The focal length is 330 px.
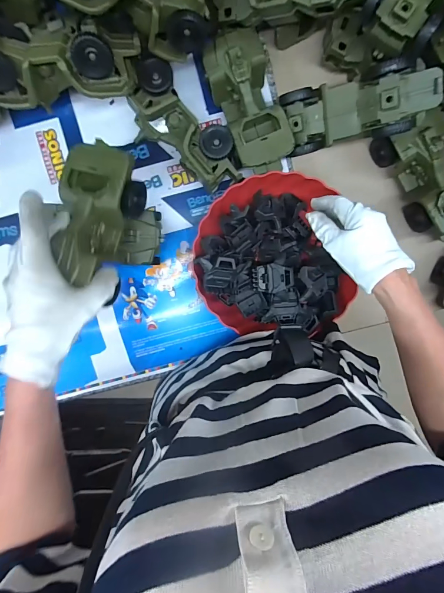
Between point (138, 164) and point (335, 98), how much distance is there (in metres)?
0.293

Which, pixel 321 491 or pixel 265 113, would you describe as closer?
pixel 321 491

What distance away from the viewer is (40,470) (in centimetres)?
32.0

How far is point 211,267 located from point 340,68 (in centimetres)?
33.5

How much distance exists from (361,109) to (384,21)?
0.284 feet

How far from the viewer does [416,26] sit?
0.353 m

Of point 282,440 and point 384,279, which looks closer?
point 282,440

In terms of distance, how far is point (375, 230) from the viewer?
0.378m

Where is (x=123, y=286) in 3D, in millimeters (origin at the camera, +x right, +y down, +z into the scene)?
(-158, -16, 532)

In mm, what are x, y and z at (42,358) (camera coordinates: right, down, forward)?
(-169, 58, 313)

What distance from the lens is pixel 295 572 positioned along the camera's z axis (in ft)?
0.511

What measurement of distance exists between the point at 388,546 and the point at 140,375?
0.450 metres

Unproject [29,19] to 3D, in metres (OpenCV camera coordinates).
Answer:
(-0.248, -0.356, 0.425)

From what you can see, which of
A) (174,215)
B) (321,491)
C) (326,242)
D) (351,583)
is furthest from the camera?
(174,215)

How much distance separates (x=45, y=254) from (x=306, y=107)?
37.7 cm

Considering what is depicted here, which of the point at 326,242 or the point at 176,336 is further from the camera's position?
the point at 176,336

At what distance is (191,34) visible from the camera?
37.0cm

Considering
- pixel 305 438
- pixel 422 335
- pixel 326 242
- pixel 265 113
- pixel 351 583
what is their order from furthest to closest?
1. pixel 265 113
2. pixel 326 242
3. pixel 422 335
4. pixel 305 438
5. pixel 351 583

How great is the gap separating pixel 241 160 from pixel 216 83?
106 mm

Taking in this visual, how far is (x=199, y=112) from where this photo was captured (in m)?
0.506

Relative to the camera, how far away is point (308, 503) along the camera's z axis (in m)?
0.184

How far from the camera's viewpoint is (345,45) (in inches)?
17.22

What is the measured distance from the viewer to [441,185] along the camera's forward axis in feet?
1.506
